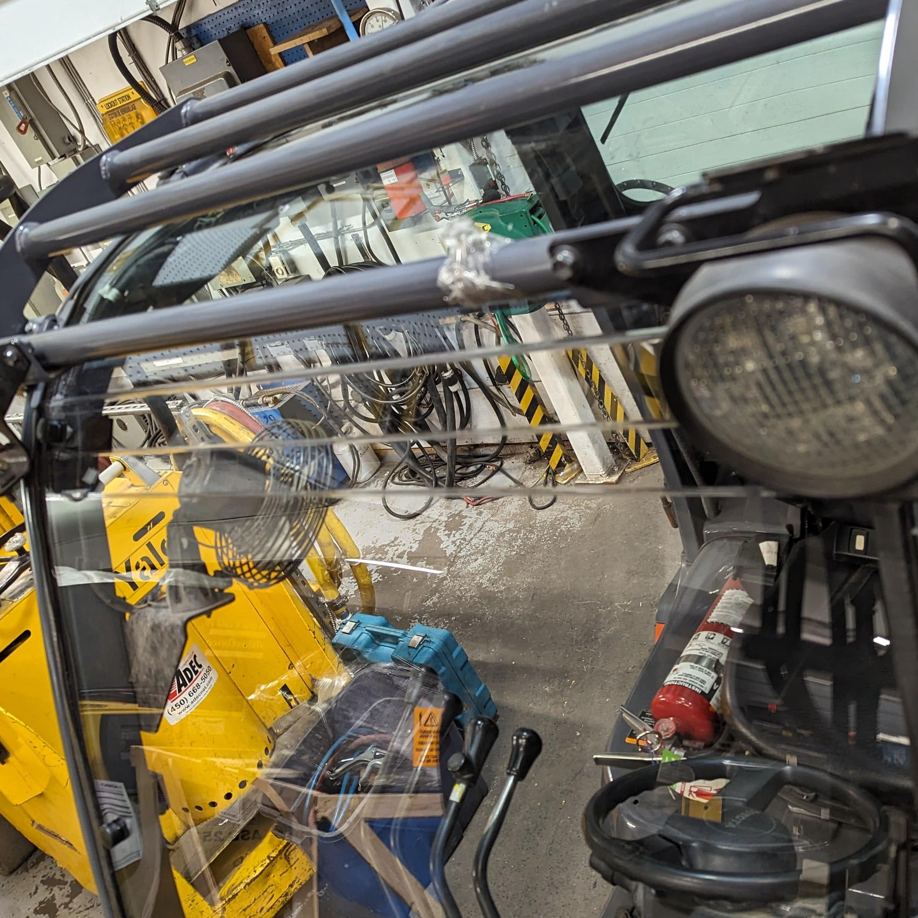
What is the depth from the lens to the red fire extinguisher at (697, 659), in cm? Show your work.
Edges: (736, 576), (660, 728)
True span across the view ≈ 28.3 cm
Apparent span = √((736 - 660)² + (728 - 576)²) = 170 px
Focal length ≈ 830 px
Depth = focal length × true span / apparent span = 830 × 28.3 / 170 = 138.2 cm
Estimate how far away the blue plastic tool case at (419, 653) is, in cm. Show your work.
Edges: (343, 620), (497, 714)
True span across the view ≈ 39.4 cm
Apparent span = √((497 - 343)² + (714 - 620)²) = 180 px
Depth = focal length × true span / apparent span = 830 × 39.4 / 180 = 181.7 cm
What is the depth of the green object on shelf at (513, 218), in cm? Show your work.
Edges: (465, 215), (540, 201)
True span across the view ≈ 14.3 cm
Apparent span = √((540 - 465)² + (215 - 201)²) = 76 px
Depth = focal length × true span / apparent span = 830 × 14.3 / 76 = 156.2 cm
